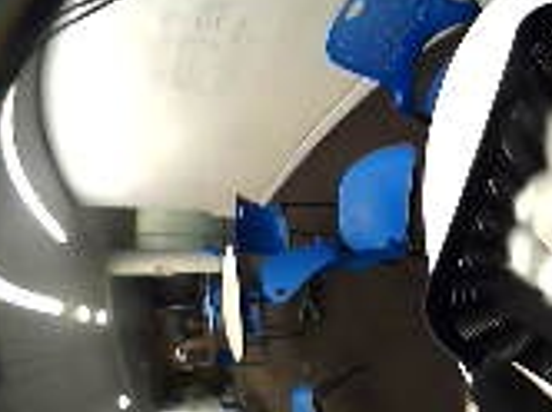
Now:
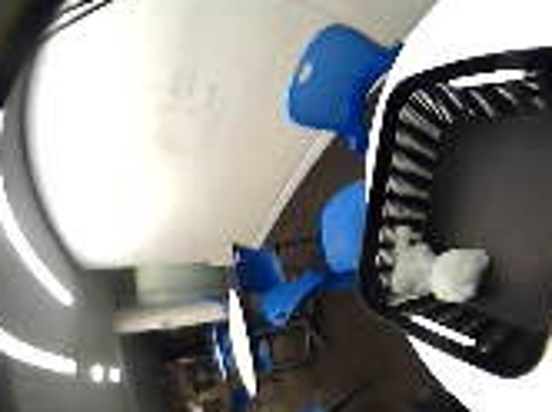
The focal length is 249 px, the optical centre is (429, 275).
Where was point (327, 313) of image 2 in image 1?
[328, 288]
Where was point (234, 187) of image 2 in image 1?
[249, 137]
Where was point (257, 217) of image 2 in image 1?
[272, 170]
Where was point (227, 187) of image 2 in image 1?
[242, 136]
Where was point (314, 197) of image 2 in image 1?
[333, 159]
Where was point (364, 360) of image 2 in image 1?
[361, 342]
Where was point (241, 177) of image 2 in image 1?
[258, 127]
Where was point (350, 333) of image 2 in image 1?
[351, 311]
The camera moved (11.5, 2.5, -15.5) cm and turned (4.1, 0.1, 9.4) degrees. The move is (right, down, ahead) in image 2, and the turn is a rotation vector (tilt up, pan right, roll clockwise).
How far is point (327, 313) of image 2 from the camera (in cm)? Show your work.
Same point in image 1: (328, 288)
Lens distortion: small
With the camera's turn undone = (328, 288) rotated by (-4.1, -0.1, -9.4) degrees = (332, 322)
Shift in y = 322 − 313 = 9 px, too small to triangulate
Depth by eye ≈ 230.7 cm
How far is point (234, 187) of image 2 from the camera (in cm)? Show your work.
Same point in image 1: (249, 137)
Lens distortion: too large to triangulate
Depth by eye ≈ 213.6 cm
